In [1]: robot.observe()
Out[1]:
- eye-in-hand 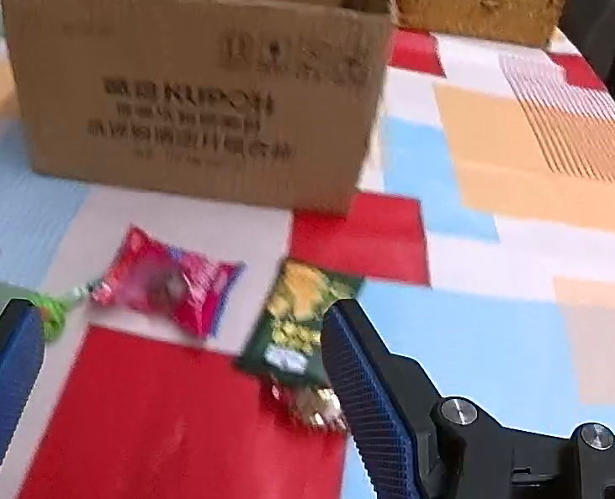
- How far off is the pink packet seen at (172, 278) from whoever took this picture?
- ~0.277 metres
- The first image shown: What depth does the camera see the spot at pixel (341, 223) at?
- ~0.359 metres
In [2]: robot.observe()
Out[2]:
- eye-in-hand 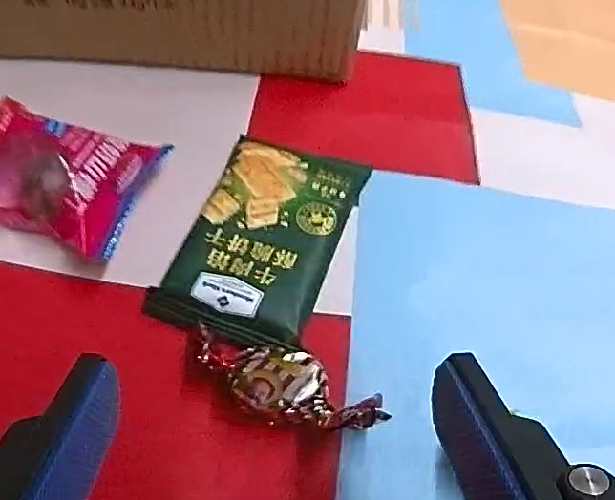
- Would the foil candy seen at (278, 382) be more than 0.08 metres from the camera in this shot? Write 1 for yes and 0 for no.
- 1
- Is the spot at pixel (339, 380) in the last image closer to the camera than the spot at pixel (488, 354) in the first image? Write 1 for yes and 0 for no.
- 1
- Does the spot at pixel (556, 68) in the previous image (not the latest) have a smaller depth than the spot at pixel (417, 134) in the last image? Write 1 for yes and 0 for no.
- 0
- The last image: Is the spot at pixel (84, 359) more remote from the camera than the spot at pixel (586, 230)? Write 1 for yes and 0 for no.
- 0
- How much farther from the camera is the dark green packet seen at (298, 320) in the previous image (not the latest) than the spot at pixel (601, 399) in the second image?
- 0.111 metres
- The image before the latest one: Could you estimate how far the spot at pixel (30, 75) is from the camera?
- ~0.273 metres
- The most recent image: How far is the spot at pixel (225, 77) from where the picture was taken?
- ~0.255 metres
